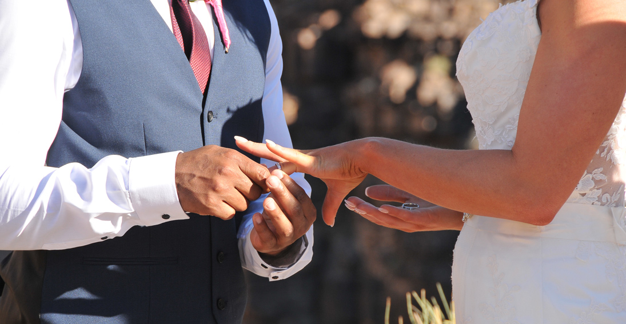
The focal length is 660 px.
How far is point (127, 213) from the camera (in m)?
0.797
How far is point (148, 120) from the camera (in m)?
0.867
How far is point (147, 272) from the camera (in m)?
0.874
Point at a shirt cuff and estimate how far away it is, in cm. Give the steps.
Pixel: (155, 188)
Edge pixels: (150, 155), (160, 223)
Apparent size = sqrt((160 - 150)^2 + (223 - 155)^2) = 69 px
True size: about 8.3 cm
Distance = focal length * true size / apparent size = 660 * 8.3 / 69 = 79.4 cm
